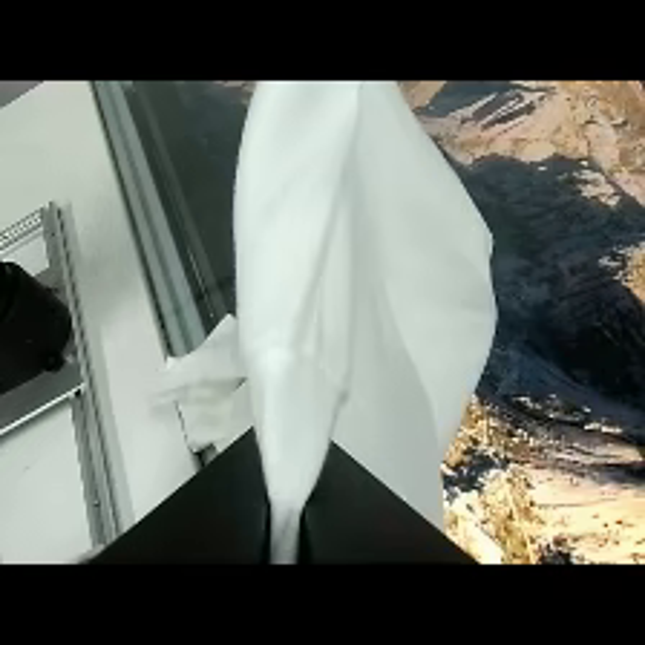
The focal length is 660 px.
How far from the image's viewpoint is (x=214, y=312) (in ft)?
2.149

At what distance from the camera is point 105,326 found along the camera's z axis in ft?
2.314

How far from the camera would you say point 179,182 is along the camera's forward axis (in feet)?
2.585

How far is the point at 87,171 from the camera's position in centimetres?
87.7

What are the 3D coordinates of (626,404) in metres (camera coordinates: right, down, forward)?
(0.299, 0.040, 0.571)

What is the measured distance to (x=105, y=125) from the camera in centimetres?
92.5

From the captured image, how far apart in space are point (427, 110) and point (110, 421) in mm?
567

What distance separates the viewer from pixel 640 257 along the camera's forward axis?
0.647 meters

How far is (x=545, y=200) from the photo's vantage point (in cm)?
71.9

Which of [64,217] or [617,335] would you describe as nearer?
[617,335]

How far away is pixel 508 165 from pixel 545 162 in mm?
40

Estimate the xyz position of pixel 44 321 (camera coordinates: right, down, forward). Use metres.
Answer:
(-0.237, -0.037, 0.664)

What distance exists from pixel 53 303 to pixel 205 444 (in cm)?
24.6

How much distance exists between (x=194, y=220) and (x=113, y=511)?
33.7 centimetres

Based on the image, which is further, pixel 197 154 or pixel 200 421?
pixel 197 154

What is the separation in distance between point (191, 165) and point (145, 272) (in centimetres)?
16.1

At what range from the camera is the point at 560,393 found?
1.965 feet

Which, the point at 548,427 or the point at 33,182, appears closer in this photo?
the point at 548,427

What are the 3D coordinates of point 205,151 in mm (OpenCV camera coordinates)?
(-90, -252, 802)

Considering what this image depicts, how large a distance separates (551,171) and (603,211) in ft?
0.267

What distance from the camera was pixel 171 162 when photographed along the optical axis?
0.816 metres
